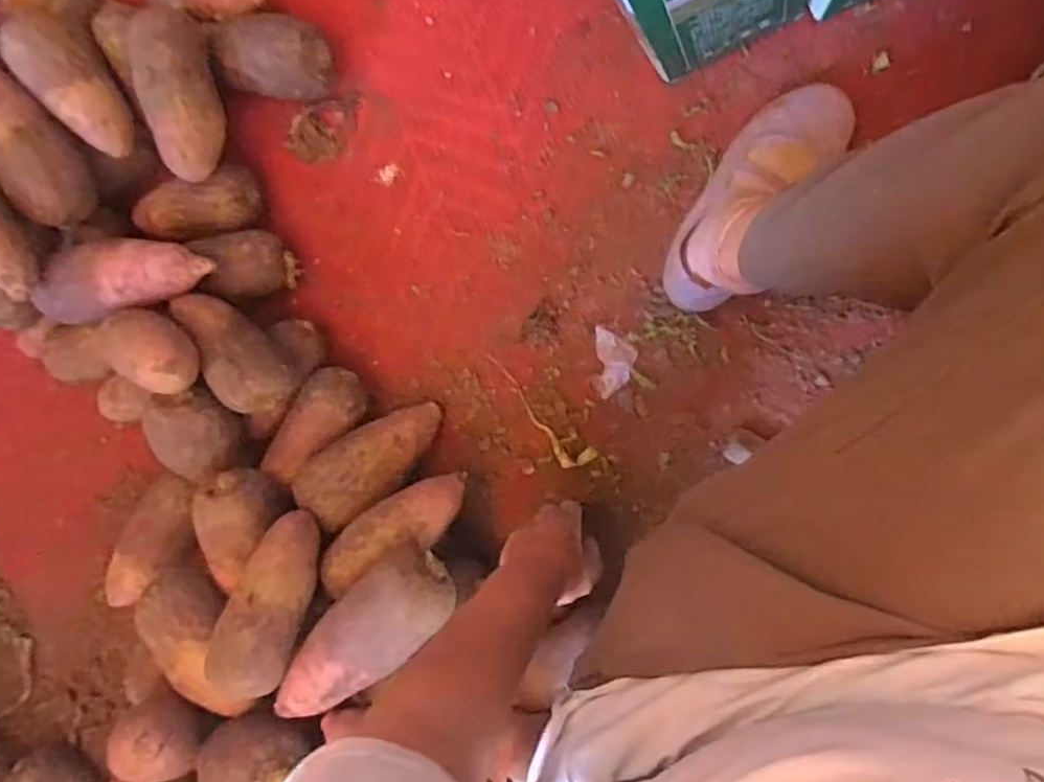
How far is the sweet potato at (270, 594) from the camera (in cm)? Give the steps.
Edge pixels: (308, 511), (227, 699)
Physical size ≈ 17.8 cm
Size in pixels = √((308 − 227)² + (699 − 511)²) = 205 px
Focal length ≈ 700 px
Distance from the camera = focal length × physical size / size in pixels = 700 × 17.8 / 205 = 60.8 cm
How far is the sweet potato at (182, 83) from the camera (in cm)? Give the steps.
Edge pixels: (151, 5), (201, 182)
Physical size ≈ 17.6 cm
Size in pixels = √((201 − 151)² + (182 − 5)²) = 184 px
Distance from the camera = focal length × physical size / size in pixels = 700 × 17.6 / 184 = 67.0 cm
